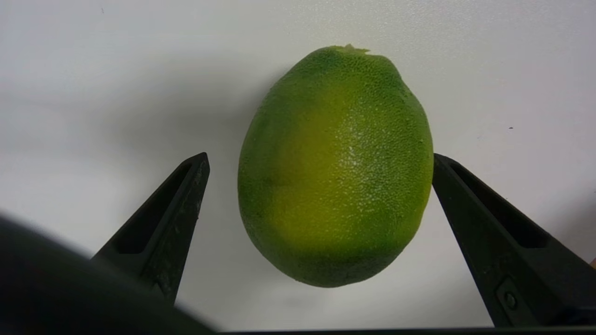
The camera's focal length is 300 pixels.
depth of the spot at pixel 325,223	3.2 inches
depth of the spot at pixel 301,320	8.4 inches
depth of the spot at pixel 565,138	5.3 inches
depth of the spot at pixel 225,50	4.8 inches
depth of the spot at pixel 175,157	5.8 inches
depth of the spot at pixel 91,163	6.0 inches
